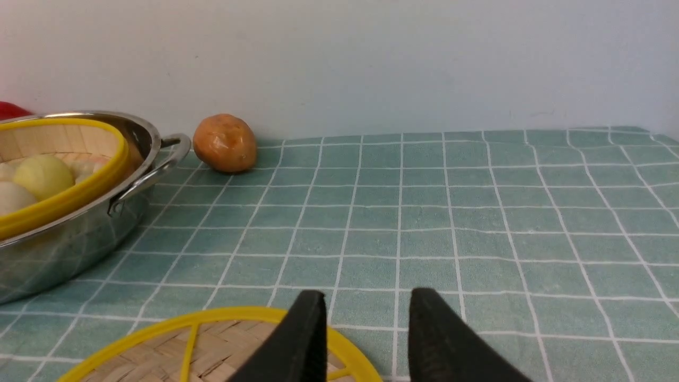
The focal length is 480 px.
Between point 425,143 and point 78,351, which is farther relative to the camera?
point 425,143

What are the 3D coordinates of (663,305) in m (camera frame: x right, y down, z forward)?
(0.199, 0.067, 0.306)

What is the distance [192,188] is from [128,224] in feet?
0.389

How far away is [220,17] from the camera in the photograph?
51.6 centimetres

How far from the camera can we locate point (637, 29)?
0.482 m

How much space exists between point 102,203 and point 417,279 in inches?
9.11

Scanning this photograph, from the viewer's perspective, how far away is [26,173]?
409 mm

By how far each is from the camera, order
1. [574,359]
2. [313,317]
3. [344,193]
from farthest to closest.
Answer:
1. [344,193]
2. [574,359]
3. [313,317]

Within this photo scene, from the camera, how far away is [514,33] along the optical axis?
1.619ft

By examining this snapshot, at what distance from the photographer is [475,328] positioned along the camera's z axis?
1.006 feet

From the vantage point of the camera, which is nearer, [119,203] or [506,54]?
[119,203]

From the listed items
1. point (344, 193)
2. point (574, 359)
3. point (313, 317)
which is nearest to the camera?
point (313, 317)

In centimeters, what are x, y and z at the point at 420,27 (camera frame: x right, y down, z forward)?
(7.3, -17.8, 50.0)

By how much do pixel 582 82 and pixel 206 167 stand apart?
0.422 m

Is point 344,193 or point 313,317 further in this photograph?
point 344,193

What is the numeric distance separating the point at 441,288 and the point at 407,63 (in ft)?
0.921

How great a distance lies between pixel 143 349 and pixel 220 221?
175mm

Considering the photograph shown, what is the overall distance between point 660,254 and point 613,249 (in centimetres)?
3.1

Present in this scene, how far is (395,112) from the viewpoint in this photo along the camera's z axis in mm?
558

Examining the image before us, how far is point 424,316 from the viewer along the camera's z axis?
0.099 meters

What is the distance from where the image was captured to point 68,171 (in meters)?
0.437

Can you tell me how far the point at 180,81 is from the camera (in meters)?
0.564

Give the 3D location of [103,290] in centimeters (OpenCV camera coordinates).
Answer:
(-18.3, 6.8, 36.0)
